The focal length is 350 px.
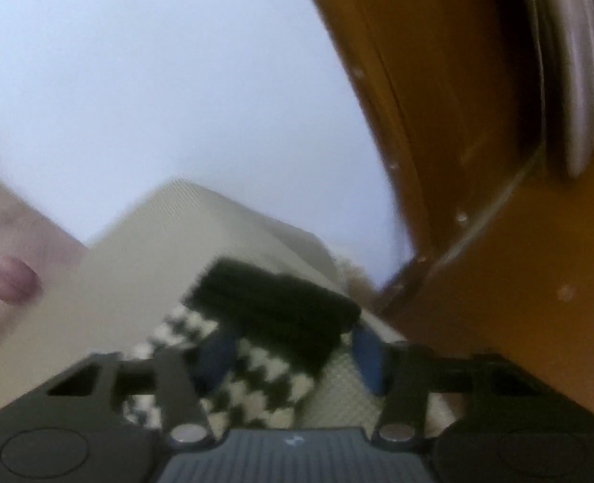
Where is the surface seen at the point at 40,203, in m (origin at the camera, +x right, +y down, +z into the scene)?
(-0.288, -0.043, 0.322)

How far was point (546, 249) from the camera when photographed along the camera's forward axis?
0.660 m

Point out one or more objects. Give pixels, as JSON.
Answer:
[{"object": "black ribbed cuff", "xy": [279, 303]}]

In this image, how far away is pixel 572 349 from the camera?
50.0 centimetres

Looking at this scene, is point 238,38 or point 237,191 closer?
point 238,38

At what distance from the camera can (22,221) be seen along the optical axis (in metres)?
0.313

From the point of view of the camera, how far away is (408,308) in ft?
2.446

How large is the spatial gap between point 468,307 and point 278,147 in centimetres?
51.5

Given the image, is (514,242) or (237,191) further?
(514,242)

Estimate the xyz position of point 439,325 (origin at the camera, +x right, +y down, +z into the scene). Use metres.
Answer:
(0.297, 0.175, 0.683)

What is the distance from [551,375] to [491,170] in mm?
480

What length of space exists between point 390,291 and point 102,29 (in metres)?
0.670

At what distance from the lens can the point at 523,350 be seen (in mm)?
556

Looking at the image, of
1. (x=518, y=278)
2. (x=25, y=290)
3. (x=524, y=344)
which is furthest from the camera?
(x=518, y=278)

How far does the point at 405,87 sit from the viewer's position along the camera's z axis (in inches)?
20.05

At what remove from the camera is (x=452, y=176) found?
0.664m

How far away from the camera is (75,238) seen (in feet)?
1.182

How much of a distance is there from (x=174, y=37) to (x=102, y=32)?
83 millimetres
